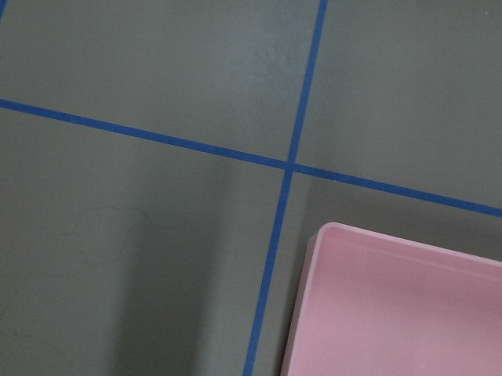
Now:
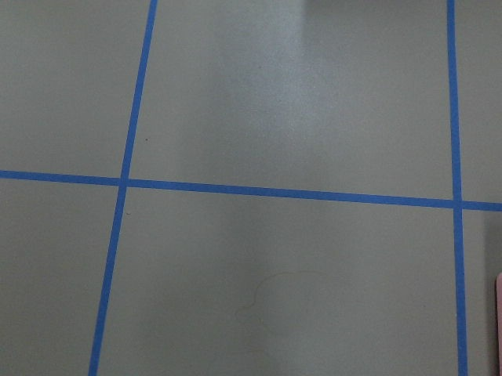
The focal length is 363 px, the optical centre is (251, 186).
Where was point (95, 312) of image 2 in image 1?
out of view
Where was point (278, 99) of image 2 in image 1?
[140, 38]
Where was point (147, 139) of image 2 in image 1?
[1, 58]
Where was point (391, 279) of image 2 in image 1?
[211, 226]
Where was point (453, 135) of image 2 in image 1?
[302, 100]
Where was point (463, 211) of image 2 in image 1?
[294, 173]
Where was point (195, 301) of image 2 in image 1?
[19, 222]
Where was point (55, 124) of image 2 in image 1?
out of view
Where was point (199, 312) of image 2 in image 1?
[21, 233]
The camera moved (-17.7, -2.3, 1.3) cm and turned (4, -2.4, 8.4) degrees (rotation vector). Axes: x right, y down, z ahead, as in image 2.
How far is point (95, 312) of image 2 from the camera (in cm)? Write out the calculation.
In image 1: out of view, so can't triangulate
Estimated depth ≈ 41.4 cm
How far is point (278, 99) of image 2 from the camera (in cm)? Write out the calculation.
In image 1: (140, 38)
Lens distortion: small
Corrected for the turn = (140, 38) rotated by (-4, 2.4, -8.4) degrees = (141, 84)
Parallax in x = 141 − 278 = -137 px
Pixels from centre = 141 − 251 = -110 px
Depth = (focal length × move right − pixels from centre × move ahead) ÷ parallax = (363 × (-17.7) − (-110) × 1.3) ÷ (-137) = (-6425.1 − (-143)) ÷ (-137) = -6282.1 ÷ (-137) = 45.9 cm
